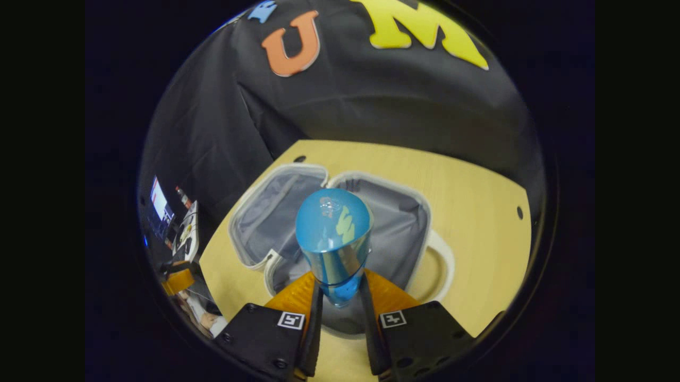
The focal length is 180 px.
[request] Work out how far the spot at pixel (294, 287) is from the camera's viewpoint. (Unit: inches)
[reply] Depth: 4 inches.
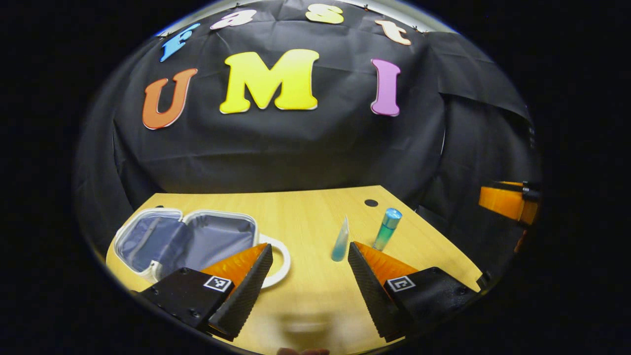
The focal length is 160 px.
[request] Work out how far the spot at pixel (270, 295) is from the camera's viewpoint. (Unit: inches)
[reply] Depth: 8 inches.
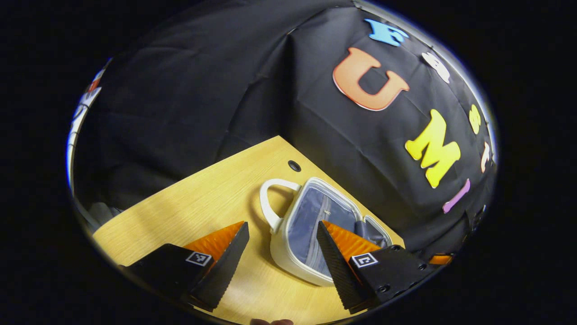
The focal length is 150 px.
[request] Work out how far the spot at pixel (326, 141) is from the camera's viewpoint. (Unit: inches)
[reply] Depth: 22 inches.
